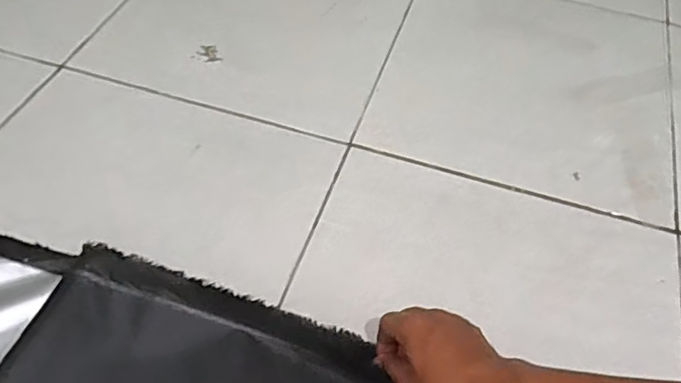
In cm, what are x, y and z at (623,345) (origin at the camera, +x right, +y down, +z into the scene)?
(28.8, 15.7, 54.1)

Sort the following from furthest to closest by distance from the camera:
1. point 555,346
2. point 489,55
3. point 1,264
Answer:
1. point 489,55
2. point 1,264
3. point 555,346

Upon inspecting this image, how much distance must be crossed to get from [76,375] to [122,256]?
0.358ft

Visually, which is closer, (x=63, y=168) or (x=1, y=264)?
(x=1, y=264)

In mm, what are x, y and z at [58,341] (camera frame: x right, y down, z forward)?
(-246, 131, 525)

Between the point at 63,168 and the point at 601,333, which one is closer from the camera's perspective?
the point at 601,333

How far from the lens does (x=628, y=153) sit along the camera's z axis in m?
0.670

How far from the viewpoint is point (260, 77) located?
749mm

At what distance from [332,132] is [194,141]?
16.8 centimetres

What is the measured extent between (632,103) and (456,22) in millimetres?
279

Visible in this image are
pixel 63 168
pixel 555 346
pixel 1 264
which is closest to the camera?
pixel 555 346

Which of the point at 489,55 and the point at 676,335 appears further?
the point at 489,55

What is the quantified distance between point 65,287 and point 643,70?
0.771 metres

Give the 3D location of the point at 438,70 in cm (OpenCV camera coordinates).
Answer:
(13.9, -17.2, 75.5)

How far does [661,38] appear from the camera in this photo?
787 mm

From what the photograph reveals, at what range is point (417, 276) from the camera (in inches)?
22.89

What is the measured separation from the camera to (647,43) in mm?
781

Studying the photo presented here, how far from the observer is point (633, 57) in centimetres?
76.0

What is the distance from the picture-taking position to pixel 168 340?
0.525 m

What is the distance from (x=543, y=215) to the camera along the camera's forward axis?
2.010 ft

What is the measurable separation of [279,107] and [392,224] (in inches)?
8.96

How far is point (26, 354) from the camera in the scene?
0.524 metres
